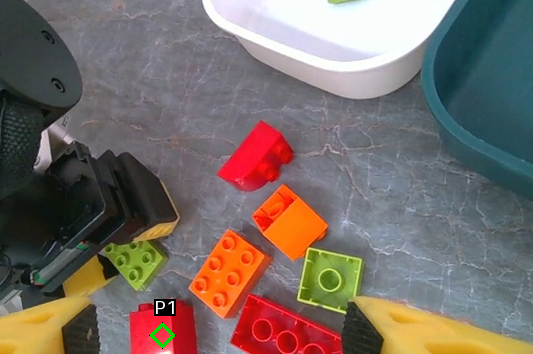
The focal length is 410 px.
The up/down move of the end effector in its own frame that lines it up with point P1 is 0.136 m down.
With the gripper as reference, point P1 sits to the left.
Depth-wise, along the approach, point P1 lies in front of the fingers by 0.112 m.
